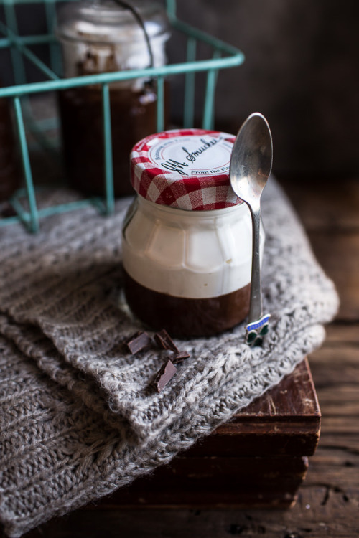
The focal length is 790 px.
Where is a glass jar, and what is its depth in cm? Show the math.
Location: (187, 236)
Edges: (181, 131), (192, 335)
Size in pixels = √((192 − 181)² + (335 − 131)²) = 204 px
Actual size ≈ 10.9 cm
Depth = focal length × actual size / size in pixels = 790 × 10.9 / 204 = 42.2 cm
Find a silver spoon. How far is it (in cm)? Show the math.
Location: (249, 191)
Edges: (251, 114), (255, 344)
Size in pixels = √((255 − 251)² + (344 − 114)²) = 230 px
Actual size ≈ 11.7 cm
Depth = focal length × actual size / size in pixels = 790 × 11.7 / 230 = 40.2 cm
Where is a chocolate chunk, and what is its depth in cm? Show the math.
Location: (164, 375)
Edges: (156, 389), (171, 361)
Size in pixels = √((171 − 156)² + (389 − 361)²) = 32 px
Actual size ≈ 1.6 cm
Depth = focal length × actual size / size in pixels = 790 × 1.6 / 32 = 39.5 cm
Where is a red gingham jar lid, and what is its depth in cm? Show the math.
Location: (184, 169)
Edges: (131, 162), (228, 173)
Size in pixels = √((228 − 131)² + (173 − 162)²) = 98 px
Actual size ≈ 5.1 cm
Depth = focal length × actual size / size in pixels = 790 × 5.1 / 98 = 41.1 cm
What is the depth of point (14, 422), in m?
0.410
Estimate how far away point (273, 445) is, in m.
0.429
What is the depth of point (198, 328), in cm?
44.3
